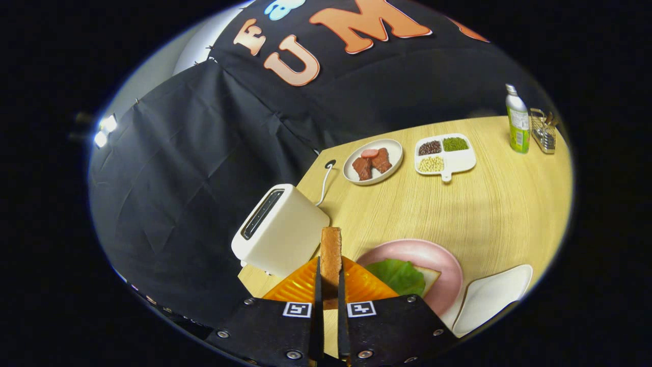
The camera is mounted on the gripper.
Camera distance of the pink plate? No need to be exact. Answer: 20 cm
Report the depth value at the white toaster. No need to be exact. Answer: 32 cm
